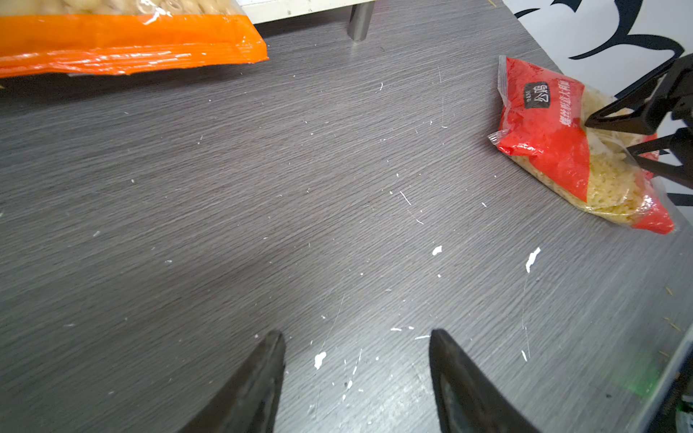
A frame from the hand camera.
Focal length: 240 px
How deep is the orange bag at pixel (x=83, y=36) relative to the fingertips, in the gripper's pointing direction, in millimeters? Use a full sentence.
Projected onto the approach axis, the distance from the fingertips to the orange bag at pixel (x=83, y=36) comes to 90mm.
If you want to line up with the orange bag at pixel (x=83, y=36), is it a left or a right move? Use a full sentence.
Relative to my fingers, the orange bag at pixel (x=83, y=36) is on my left.
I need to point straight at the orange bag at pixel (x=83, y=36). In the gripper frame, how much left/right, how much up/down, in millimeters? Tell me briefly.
Go 141mm left and 105mm up.
